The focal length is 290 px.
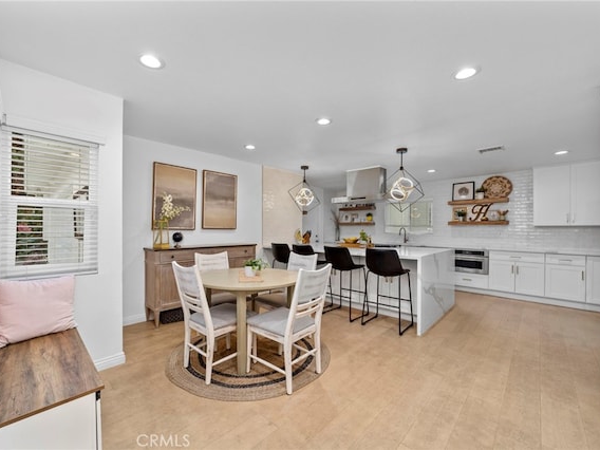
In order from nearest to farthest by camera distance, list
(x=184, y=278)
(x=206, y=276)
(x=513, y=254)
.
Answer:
(x=184, y=278)
(x=206, y=276)
(x=513, y=254)

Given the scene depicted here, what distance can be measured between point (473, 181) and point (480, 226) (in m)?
0.94

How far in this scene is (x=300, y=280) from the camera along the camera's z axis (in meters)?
2.10

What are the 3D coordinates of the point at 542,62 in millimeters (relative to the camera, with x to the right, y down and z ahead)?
(1642, -1102, 2016)

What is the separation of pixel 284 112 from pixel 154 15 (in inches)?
57.6

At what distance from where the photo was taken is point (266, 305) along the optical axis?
2938 millimetres

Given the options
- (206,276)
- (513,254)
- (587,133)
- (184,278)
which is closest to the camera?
(184,278)

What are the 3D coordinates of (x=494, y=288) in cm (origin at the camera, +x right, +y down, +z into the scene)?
(357, 118, 542)

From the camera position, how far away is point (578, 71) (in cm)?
213

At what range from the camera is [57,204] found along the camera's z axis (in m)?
2.19

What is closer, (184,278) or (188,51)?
(188,51)

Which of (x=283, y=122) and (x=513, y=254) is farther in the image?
(x=513, y=254)

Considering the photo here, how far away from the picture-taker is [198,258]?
10.7 ft

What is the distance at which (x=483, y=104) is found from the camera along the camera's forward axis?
8.75 feet

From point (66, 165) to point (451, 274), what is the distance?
4938 mm

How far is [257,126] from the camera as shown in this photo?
3218mm

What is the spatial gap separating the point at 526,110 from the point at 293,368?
3231mm

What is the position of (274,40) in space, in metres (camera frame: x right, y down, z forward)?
(-0.16, -1.12, 1.74)

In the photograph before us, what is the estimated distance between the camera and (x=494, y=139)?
12.1ft

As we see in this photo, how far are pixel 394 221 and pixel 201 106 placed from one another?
17.9 feet

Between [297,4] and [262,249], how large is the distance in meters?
4.16

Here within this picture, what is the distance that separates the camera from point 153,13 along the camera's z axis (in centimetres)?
151

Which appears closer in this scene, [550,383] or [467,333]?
[550,383]
